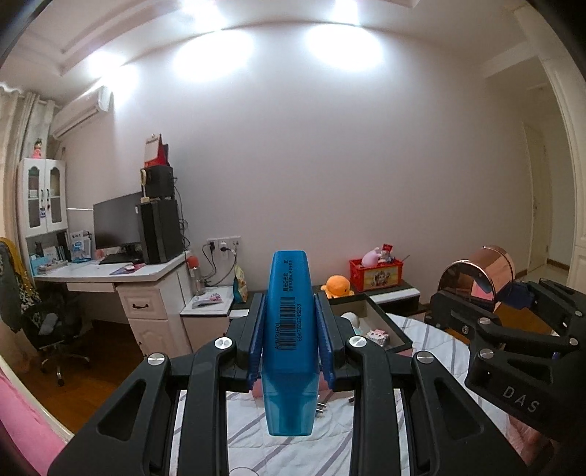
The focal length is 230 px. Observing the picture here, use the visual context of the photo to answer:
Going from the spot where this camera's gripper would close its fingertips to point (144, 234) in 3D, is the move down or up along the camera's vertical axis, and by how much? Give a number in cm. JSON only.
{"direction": "up", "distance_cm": 7.3}

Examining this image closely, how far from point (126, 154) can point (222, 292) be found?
132.1 centimetres

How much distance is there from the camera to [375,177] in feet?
4.796

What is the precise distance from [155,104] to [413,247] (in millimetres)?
2307

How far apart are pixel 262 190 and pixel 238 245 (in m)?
0.398

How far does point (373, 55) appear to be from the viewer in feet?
4.230

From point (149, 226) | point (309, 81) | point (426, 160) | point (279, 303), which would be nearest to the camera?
point (279, 303)

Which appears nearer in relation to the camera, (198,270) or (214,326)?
(214,326)

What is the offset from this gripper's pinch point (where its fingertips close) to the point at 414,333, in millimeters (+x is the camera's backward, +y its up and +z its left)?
(-275, -167, -276)

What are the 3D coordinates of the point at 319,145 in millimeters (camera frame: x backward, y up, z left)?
(-1412, 642, -213)

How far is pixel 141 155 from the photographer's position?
1.359 m

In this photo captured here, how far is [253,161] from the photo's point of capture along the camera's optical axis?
4.629ft

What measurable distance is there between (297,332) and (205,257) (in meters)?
1.504

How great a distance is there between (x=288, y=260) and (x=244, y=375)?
0.072 m

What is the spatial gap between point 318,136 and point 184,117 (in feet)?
3.214

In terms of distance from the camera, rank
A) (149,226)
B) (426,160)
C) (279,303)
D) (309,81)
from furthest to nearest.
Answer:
(426,160) > (309,81) > (149,226) > (279,303)

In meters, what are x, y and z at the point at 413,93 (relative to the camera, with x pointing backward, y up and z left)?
(-1.357, 1.218, -1.046)

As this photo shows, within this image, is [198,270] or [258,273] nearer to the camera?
[198,270]

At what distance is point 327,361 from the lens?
0.070 meters

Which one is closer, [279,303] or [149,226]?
[279,303]

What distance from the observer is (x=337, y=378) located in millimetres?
62

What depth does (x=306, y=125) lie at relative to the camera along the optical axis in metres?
1.386

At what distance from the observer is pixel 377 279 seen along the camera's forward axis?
4.425 ft

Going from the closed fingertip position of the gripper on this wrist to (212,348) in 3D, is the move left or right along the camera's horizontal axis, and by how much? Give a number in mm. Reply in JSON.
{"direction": "left", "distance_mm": 26}

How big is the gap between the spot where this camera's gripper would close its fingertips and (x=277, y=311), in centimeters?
3.0

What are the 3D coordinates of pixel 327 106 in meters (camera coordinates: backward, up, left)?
(-1.368, 0.941, -0.279)

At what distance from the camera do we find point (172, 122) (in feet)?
4.375
